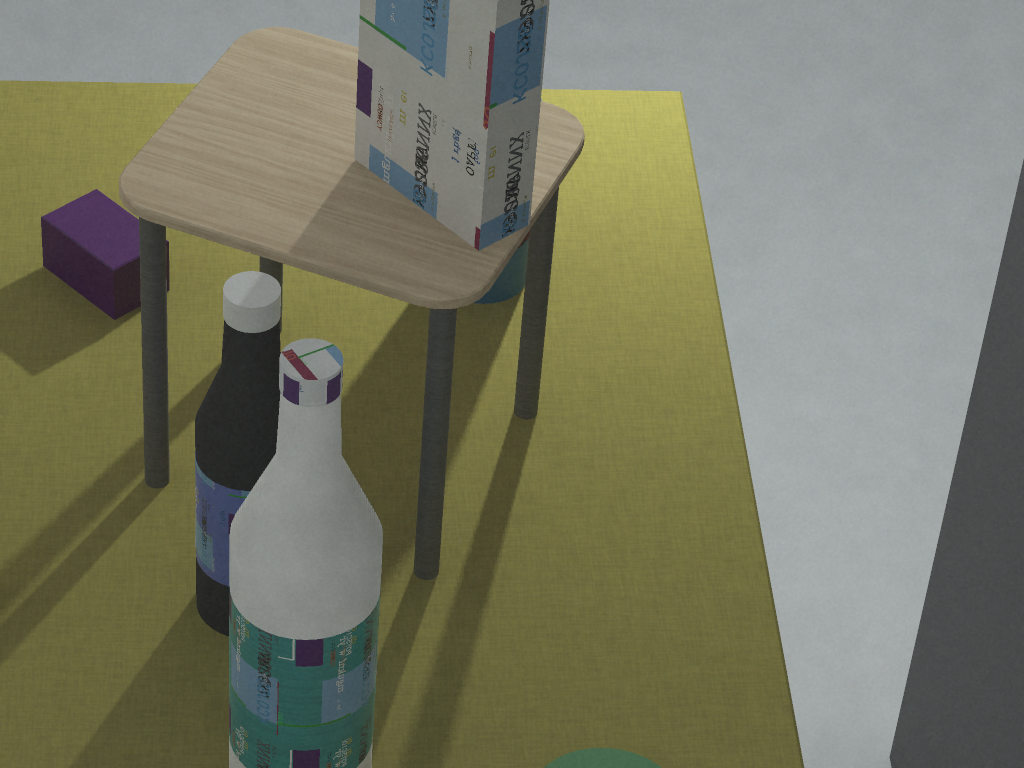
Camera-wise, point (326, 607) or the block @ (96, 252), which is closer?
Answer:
point (326, 607)
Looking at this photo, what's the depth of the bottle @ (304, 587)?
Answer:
1.44 m
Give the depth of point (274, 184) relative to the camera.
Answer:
1.62 m
